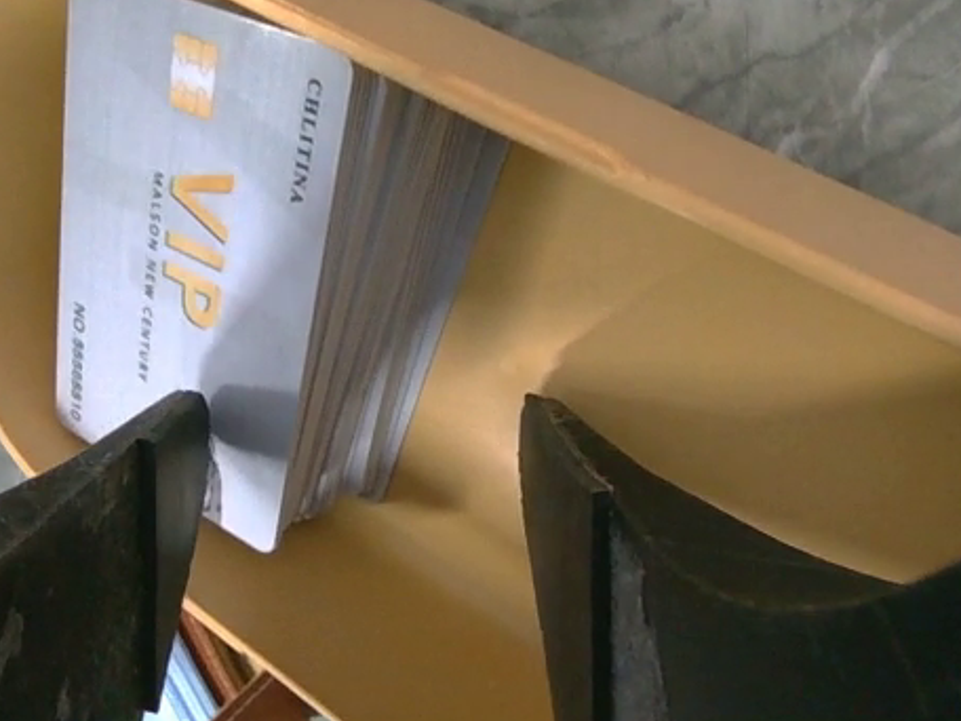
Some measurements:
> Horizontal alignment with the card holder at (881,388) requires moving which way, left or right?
right
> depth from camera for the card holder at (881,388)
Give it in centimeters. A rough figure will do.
13
